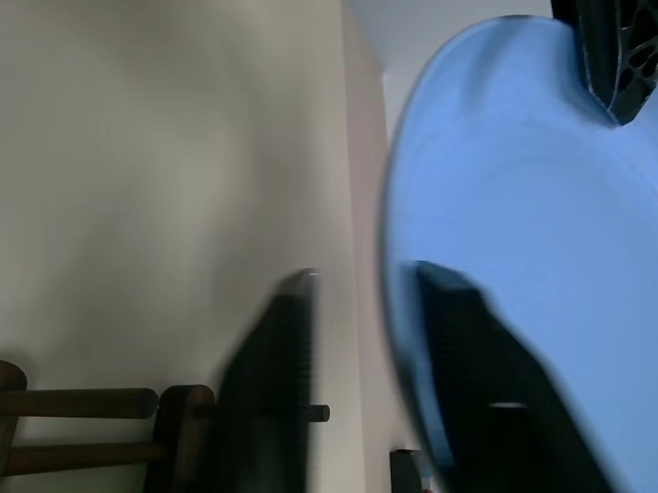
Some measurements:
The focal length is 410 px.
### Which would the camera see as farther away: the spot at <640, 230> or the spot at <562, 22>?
spot at <640, 230>

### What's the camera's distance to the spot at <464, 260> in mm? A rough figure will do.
118

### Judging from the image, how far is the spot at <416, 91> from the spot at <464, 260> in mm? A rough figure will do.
49

